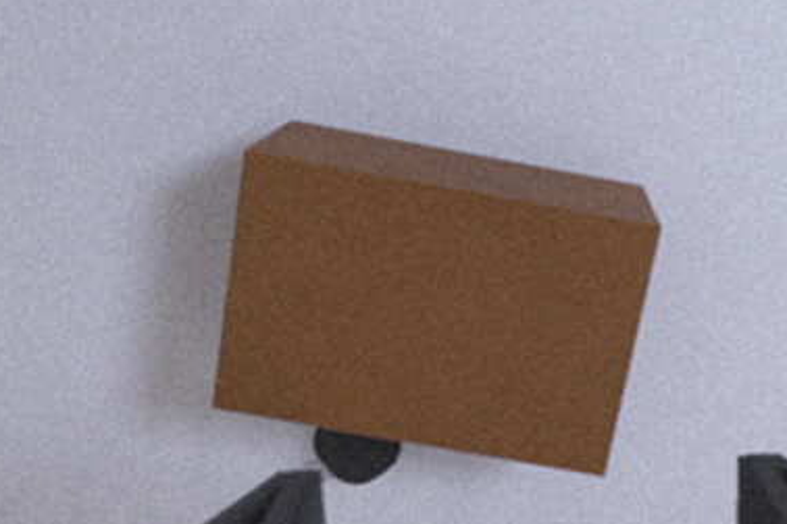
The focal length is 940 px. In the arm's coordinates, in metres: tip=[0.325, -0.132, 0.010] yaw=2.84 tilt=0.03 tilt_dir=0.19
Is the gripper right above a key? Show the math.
Key: pixel (352, 456)
Where the gripper would land: (536, 255)
Gap right in the image ≈ -0.056 m
Gap up in the image ≈ -0.073 m
Image right, in the arm's axes = (cos(yaw), sin(yaw)) = (cos(2.84), sin(2.84)) = (-0.955, 0.297)
Image up, in the arm's axes = (-sin(yaw), cos(yaw)) = (-0.297, -0.955)
Move = gap right * image right + gap up * image up = -0.056 * (-0.955, 0.297) + (-0.073) * (-0.297, -0.955) = (0.075, 0.053) m
New position = tip + move = (0.325, -0.132) + (0.075, 0.053) = (0.400, -0.079) m
Length of the move = sqrt(0.075^2 + 0.053^2) = 0.092 m
Lined up (within 0.02 m)? 0.092 >= 0.02, so no
